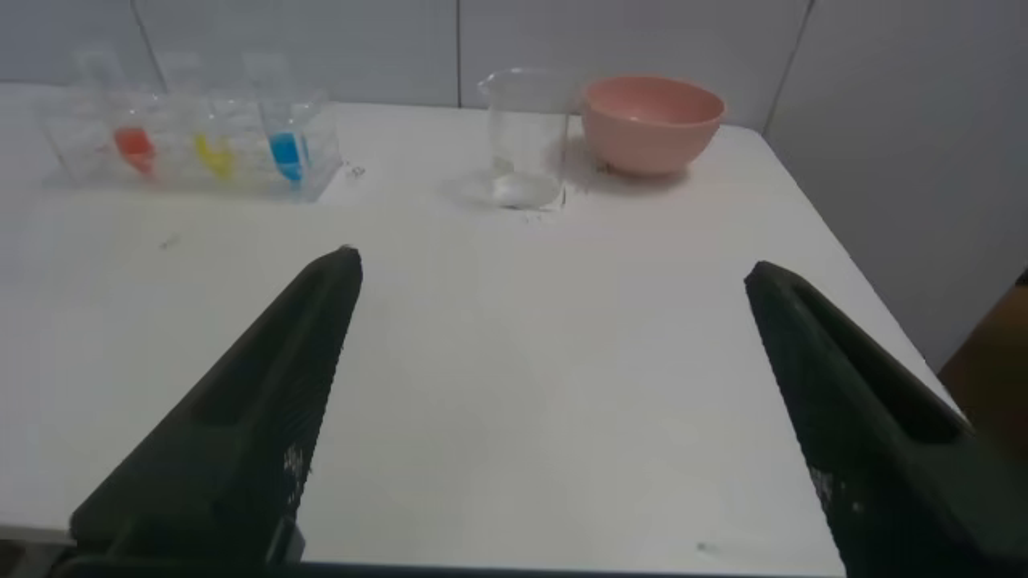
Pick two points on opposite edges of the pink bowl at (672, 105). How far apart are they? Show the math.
Real size ~ 12.7 cm
Edges: (583, 126), (718, 126)
Size in pixels = 718 - 583 = 135 px
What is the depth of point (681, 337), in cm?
36.9
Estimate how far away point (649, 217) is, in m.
0.491
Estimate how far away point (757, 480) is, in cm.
28.5
